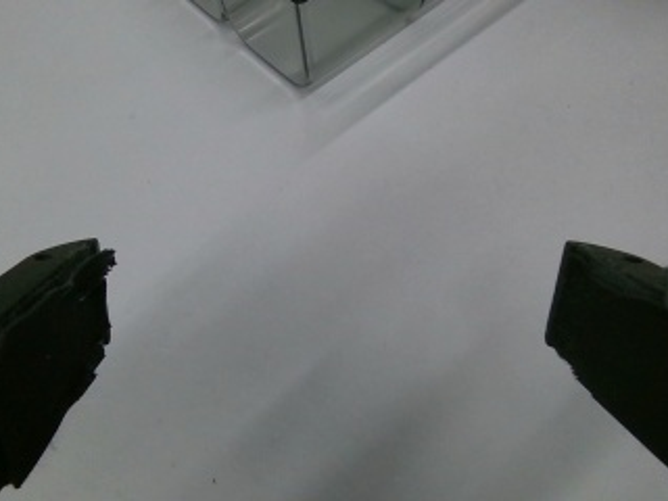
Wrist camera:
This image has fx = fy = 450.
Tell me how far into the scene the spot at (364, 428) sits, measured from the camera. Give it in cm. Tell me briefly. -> The distance between the lens and the spot at (364, 428) is 13 cm.
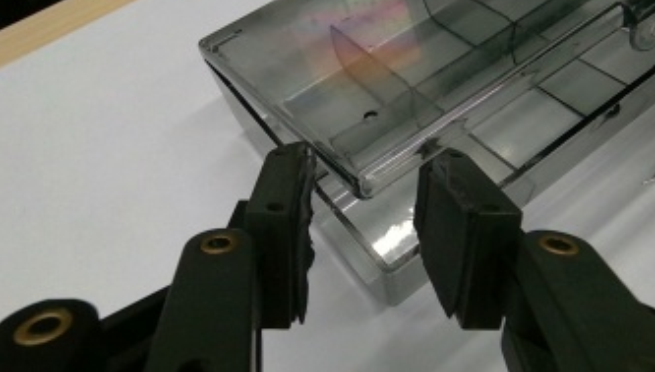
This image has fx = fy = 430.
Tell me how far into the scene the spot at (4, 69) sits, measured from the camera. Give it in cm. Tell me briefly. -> The distance between the lens and the spot at (4, 69) is 28 cm.
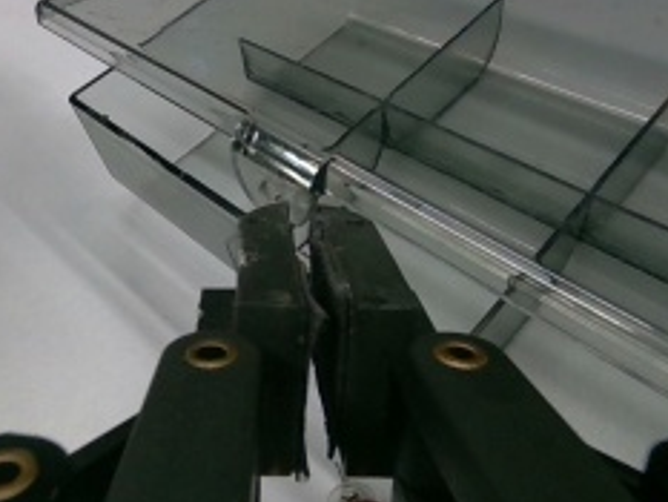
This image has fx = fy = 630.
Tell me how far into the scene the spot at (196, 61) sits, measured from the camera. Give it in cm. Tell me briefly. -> The distance between the lens and the spot at (196, 61) is 19 cm.
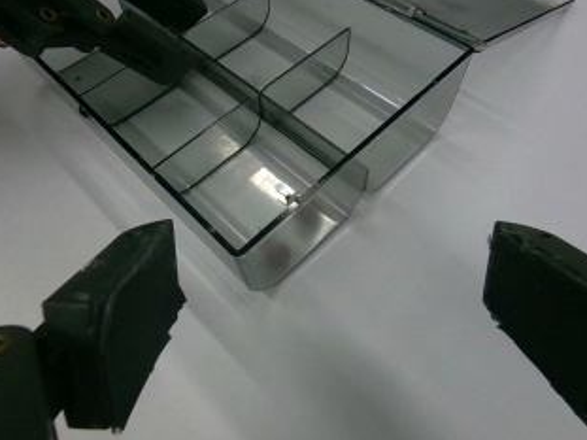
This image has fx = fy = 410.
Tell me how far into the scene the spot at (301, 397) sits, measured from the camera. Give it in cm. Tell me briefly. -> The distance between the lens and the spot at (301, 397) is 14 cm.
